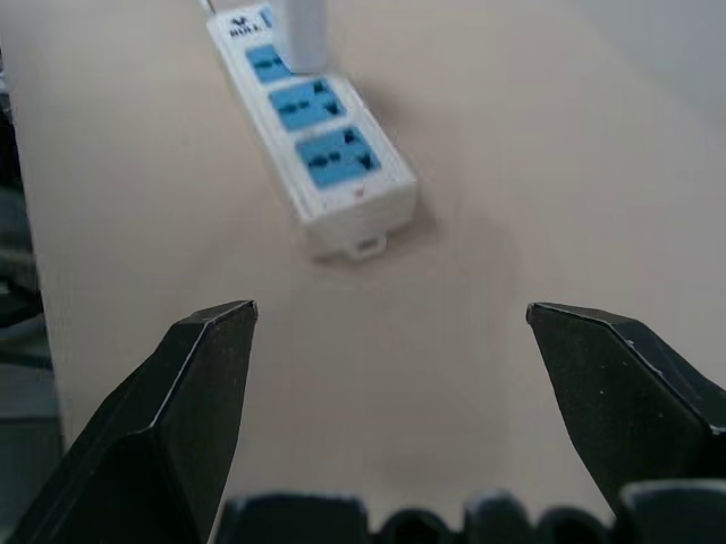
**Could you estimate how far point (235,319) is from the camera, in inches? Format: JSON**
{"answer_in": 3.6}

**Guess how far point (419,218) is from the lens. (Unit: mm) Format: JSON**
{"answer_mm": 231}

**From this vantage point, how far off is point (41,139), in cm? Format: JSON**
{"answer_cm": 25.7}

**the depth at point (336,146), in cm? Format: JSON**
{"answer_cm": 21.3}

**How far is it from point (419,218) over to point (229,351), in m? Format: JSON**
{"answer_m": 0.161}

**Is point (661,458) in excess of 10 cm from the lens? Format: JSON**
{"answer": false}

